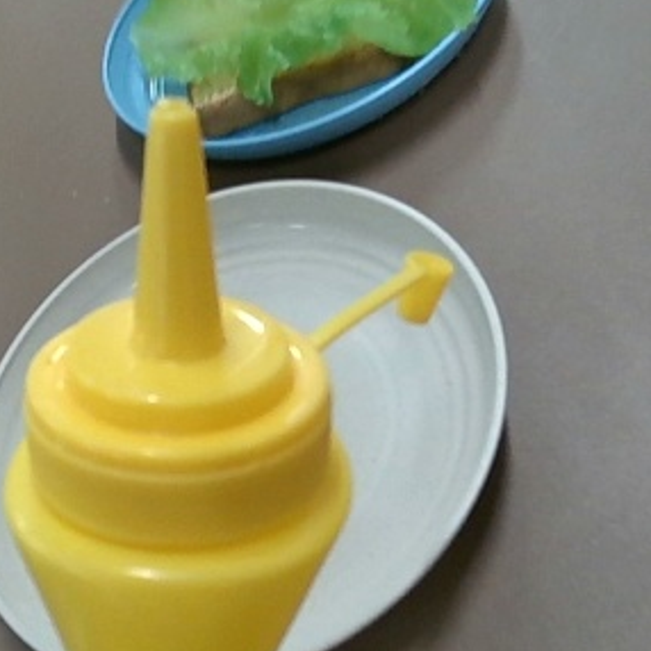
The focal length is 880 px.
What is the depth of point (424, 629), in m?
0.263
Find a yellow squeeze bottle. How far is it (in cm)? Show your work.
Location: (178, 490)
Edges: (9, 468), (310, 584)
Apparent size = √((310 − 9)² + (584 − 468)²) = 323 px
True size ≈ 4.0 cm
Distance = focal length × true size / apparent size = 880 × 4.0 / 323 = 10.9 cm
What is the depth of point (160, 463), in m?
0.099
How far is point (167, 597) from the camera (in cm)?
10.2
